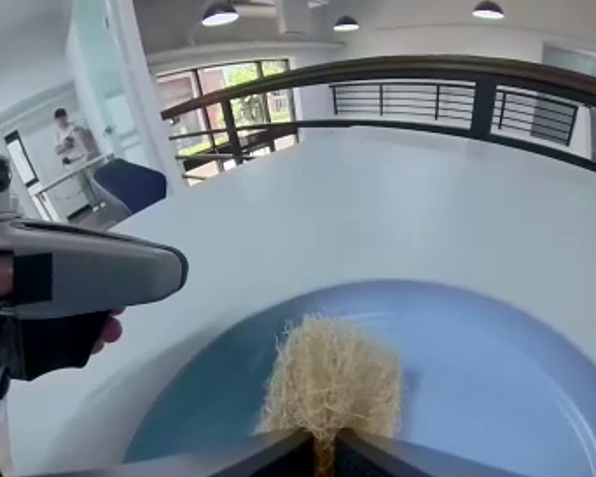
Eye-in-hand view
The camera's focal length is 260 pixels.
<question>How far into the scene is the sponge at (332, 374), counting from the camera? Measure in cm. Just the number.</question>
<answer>10.1</answer>
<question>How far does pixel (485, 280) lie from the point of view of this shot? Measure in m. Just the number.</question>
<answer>0.206</answer>
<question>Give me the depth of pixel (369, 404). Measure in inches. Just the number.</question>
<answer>3.9</answer>
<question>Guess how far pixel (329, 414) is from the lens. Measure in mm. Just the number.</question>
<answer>92</answer>
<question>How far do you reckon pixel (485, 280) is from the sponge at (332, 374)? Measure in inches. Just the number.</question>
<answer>7.5</answer>
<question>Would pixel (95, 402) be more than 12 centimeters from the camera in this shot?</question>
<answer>Yes</answer>
